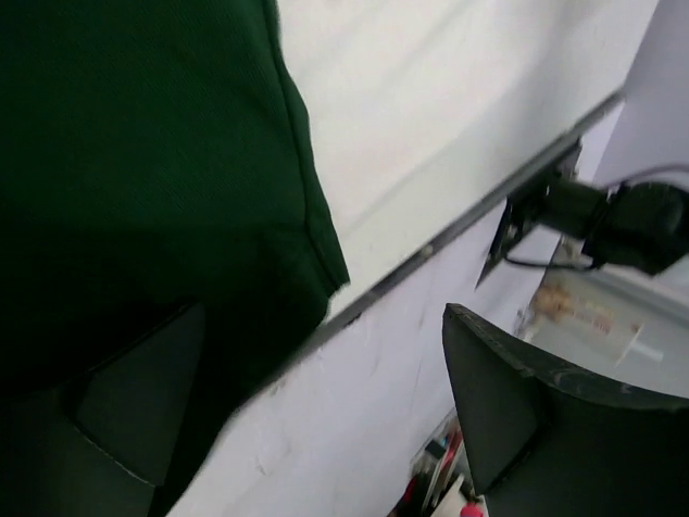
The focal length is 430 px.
**Question:** Tell me the distance between the camera and point (210, 322).
**Answer:** About 16.0 centimetres

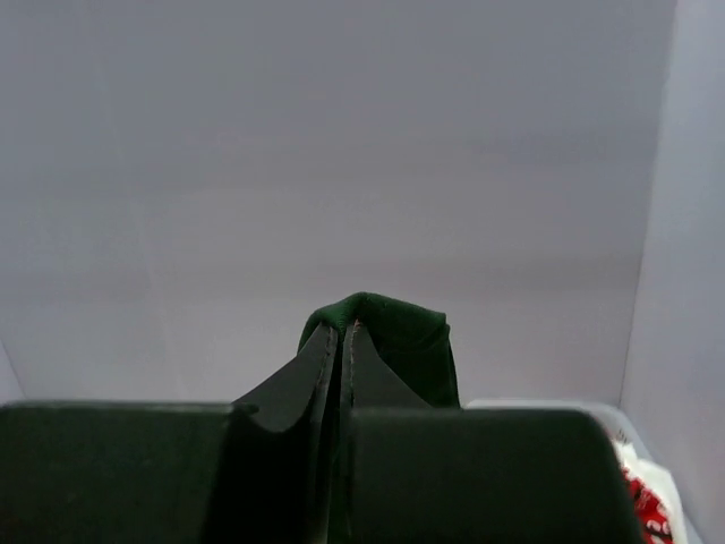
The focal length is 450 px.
**Question:** Tell me the distance between the camera and point (179, 261).
**Answer:** About 77.5 centimetres

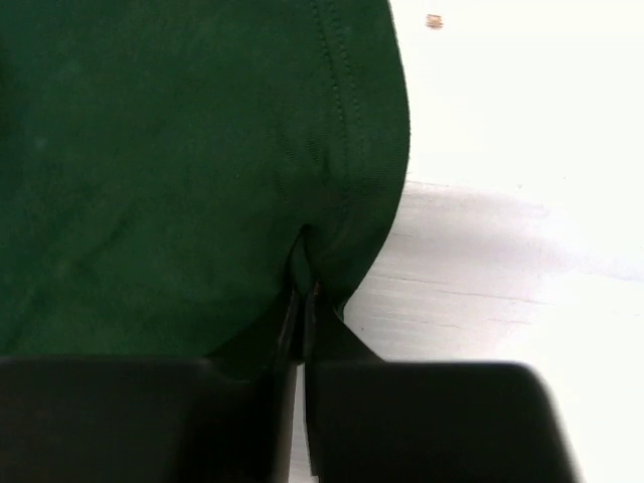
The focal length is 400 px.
**Question:** Tell me the distance between the camera and point (87, 347).
**Answer:** About 15.9 centimetres

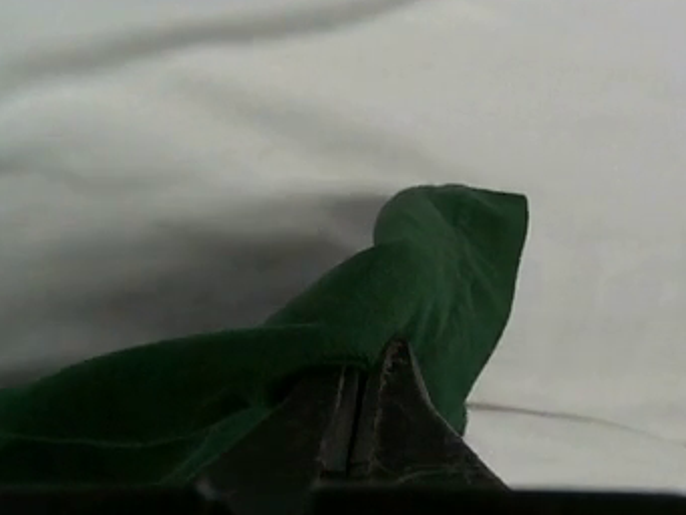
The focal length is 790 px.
**Question:** Tell me the distance between the camera and point (423, 437).
**Answer:** About 9.4 centimetres

